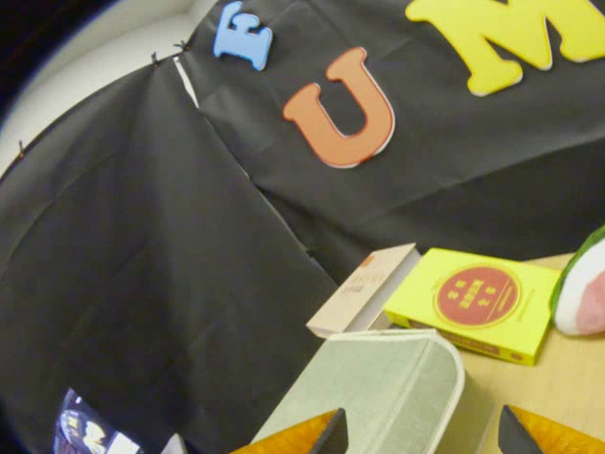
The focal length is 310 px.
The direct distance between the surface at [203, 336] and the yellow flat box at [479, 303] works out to 0.831 m.
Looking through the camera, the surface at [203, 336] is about 0.903 m away.
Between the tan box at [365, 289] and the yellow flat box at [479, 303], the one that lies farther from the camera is the tan box.
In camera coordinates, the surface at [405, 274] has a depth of 0.572 m.
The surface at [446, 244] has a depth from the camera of 0.689 m.
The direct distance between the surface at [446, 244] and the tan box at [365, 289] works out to 0.271 m.
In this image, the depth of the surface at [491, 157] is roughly 0.514 m.
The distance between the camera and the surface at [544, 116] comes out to 0.396 m.
